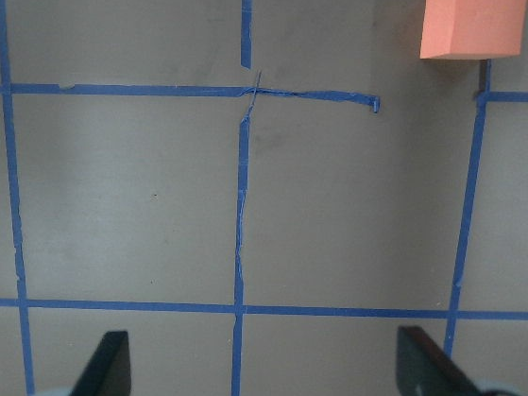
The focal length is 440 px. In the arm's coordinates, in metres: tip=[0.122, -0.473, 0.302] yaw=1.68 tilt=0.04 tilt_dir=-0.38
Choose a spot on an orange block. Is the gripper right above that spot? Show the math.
Orange block: pixel (474, 18)
Going straight down, the gripper lands at: (246, 195)
Offset right in the picture ~ 0.191 m
Offset up in the picture ~ 0.159 m
Picture right, in the arm's axes = (cos(yaw), sin(yaw)) = (cos(1.68), sin(1.68)) = (-0.109, 0.994)
Picture up, in the arm's axes = (-sin(yaw), cos(yaw)) = (-0.994, -0.109)
Move = offset right * picture right + offset up * picture up = 0.191 * (-0.109, 0.994) + 0.159 * (-0.994, -0.109) = (-0.179, 0.173) m
Target = tip + move = (0.122, -0.473) + (-0.179, 0.173) = (-0.057, -0.300) m
Length of the move = sqrt((-0.179)**2 + 0.173**2) = 0.249 m
Lined up (within 0.02 m)? 0.249 >= 0.02, so no
